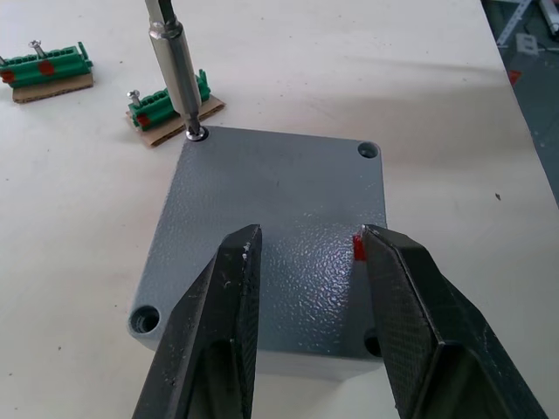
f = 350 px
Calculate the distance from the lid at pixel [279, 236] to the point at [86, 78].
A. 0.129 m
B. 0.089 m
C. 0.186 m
C. 0.186 m
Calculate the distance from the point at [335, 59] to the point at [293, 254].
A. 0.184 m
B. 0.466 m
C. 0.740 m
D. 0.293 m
A. 0.184 m
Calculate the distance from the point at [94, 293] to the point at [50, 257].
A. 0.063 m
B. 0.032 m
B. 0.032 m
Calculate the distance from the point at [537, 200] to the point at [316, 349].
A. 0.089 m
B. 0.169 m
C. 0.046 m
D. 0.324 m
B. 0.169 m
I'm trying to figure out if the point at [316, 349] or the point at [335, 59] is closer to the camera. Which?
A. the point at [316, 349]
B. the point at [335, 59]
A. the point at [316, 349]
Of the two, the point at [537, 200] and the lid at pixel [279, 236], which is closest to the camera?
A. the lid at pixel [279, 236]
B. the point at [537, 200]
A. the lid at pixel [279, 236]
